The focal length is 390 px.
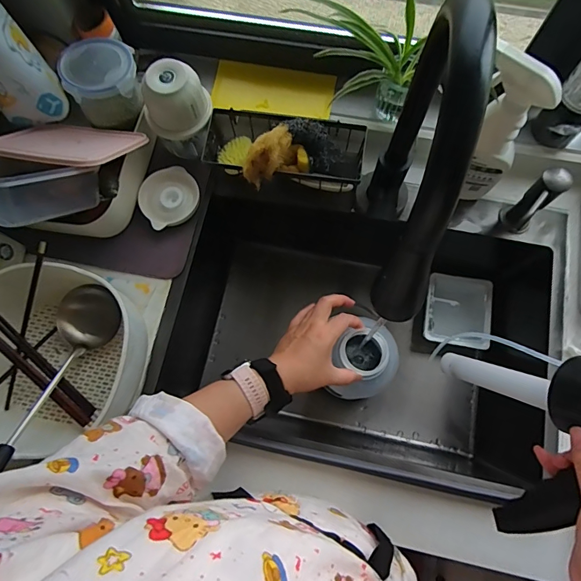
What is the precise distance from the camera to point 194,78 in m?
0.557

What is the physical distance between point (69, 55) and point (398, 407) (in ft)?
2.544

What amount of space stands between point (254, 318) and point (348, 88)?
46.8 centimetres

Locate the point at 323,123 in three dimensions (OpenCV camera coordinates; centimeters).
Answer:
(4.8, -24.4, 57.0)

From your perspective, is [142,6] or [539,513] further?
[142,6]

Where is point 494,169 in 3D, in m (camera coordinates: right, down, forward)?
(0.284, -0.168, 0.543)

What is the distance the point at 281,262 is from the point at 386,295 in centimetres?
48.7

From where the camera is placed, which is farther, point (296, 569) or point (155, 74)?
point (155, 74)

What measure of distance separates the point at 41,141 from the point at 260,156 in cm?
31.1

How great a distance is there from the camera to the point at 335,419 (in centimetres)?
72.9

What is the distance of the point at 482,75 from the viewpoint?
234 mm

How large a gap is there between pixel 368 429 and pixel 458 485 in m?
0.224

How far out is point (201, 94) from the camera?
1.853 ft

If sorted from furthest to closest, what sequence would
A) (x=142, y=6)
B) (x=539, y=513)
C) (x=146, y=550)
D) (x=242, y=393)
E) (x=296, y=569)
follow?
1. (x=142, y=6)
2. (x=242, y=393)
3. (x=539, y=513)
4. (x=296, y=569)
5. (x=146, y=550)

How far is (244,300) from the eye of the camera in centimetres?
81.0

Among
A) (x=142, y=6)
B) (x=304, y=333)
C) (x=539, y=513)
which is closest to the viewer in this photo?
(x=539, y=513)

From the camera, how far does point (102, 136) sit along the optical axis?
1.932ft

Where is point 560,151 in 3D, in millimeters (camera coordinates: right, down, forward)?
(414, -213, 599)

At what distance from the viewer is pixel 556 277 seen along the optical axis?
1.978ft

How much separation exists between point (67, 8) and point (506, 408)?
95.4 cm

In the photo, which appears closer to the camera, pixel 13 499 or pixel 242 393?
pixel 13 499

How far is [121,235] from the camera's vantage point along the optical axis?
626 mm

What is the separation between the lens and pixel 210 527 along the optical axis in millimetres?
266
